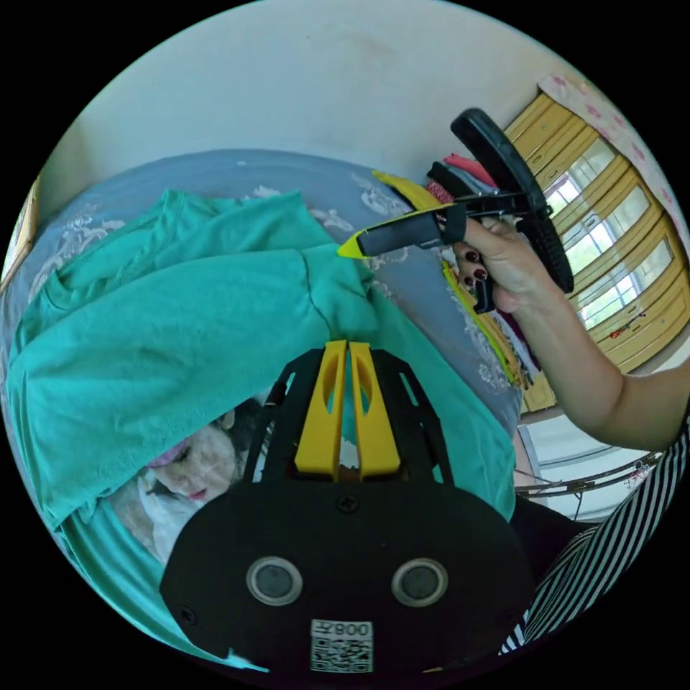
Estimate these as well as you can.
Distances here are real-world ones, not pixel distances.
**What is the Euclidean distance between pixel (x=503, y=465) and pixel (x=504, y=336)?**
Roughly 30.1 cm.

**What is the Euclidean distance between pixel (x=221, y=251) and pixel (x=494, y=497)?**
Roughly 56.5 cm.

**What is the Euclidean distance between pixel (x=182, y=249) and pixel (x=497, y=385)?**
Roughly 63.5 cm.

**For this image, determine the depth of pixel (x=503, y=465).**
Roughly 26.8 cm.

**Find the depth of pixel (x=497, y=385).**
Roughly 38.7 cm.

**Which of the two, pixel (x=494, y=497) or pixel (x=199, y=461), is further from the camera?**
Pixel (x=494, y=497).

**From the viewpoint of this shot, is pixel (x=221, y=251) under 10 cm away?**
No.

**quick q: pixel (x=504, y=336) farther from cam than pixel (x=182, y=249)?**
Yes.

